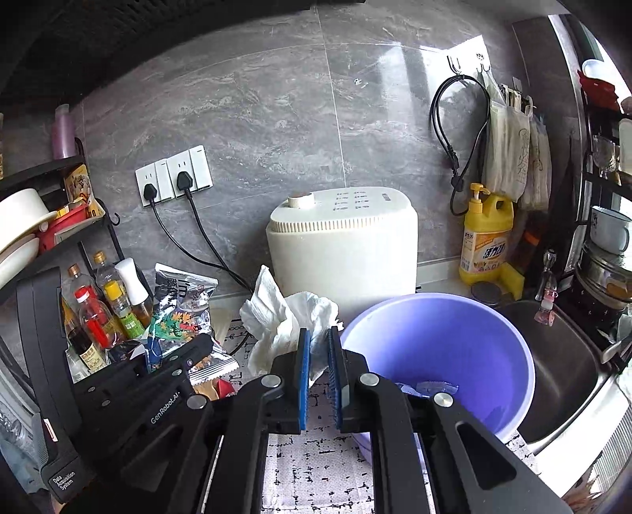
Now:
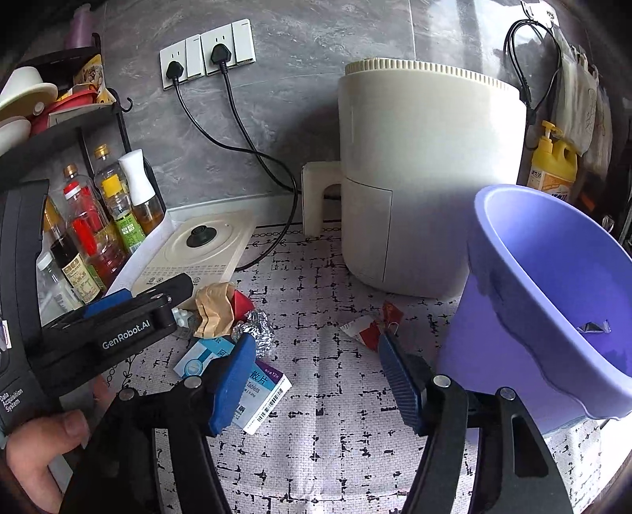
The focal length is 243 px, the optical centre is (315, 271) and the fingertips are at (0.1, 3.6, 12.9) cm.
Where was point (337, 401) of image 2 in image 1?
[290, 448]
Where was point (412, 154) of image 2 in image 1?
[319, 292]
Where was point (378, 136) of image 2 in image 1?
[294, 281]
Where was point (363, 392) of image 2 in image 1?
[307, 441]
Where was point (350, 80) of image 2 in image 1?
[272, 239]
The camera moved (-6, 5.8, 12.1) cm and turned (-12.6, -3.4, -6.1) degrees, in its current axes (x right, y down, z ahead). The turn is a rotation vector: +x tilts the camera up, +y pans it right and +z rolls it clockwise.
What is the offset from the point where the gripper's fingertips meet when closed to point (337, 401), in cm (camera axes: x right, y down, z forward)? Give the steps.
Match in image 1: (290, 448)
Lens distortion: too large to triangulate
Depth by eye ≈ 19.7 cm
Right of the camera ≈ 2.0 cm
Down from the camera ≈ 11.8 cm
Offset = (right, down, depth) − fingertips = (2.0, 11.8, 19.7) − (0.1, 3.6, 12.9) = (1.9, 8.2, 6.8) cm
Between the fingers? no
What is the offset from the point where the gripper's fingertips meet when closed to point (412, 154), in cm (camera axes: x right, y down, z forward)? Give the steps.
Match in image 1: (319, 292)
Lens distortion: too large to triangulate
Depth by eye ≈ 17.3 cm
Right of the camera ≈ 8.0 cm
Down from the camera ≈ -9.6 cm
Offset = (right, down, depth) − fingertips = (8.0, -9.6, 17.3) − (0.1, 3.6, 12.9) = (7.9, -13.2, 4.4) cm
Between the fingers? no
